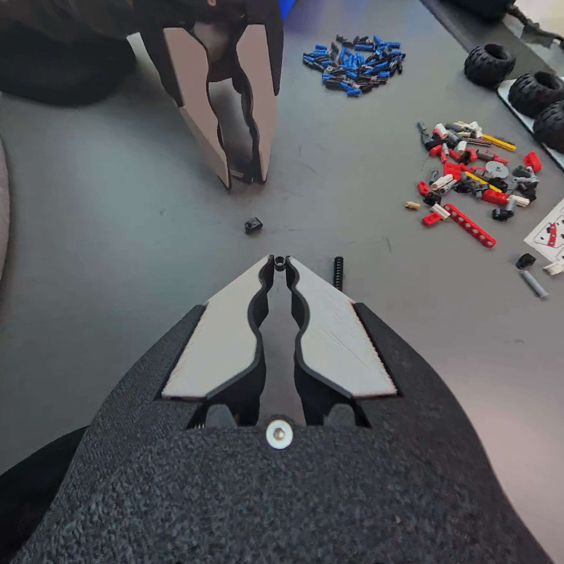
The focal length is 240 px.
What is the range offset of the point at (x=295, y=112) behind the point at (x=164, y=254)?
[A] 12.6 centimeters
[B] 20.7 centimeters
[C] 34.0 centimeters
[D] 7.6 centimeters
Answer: [D] 7.6 centimeters
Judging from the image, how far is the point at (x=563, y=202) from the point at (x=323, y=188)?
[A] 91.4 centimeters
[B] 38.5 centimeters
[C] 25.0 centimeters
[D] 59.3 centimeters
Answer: [C] 25.0 centimeters
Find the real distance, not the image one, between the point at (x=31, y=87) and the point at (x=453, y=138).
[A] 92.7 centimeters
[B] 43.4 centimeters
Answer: [B] 43.4 centimeters
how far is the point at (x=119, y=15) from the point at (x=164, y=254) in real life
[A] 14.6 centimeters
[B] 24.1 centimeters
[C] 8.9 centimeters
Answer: [B] 24.1 centimeters
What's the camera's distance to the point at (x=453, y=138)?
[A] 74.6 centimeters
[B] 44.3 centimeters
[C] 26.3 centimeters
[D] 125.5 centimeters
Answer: [C] 26.3 centimeters
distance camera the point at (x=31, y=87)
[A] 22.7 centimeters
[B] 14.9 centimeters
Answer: [A] 22.7 centimeters
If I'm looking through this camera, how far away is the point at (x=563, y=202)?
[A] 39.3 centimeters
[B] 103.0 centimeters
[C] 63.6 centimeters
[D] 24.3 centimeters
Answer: [D] 24.3 centimeters
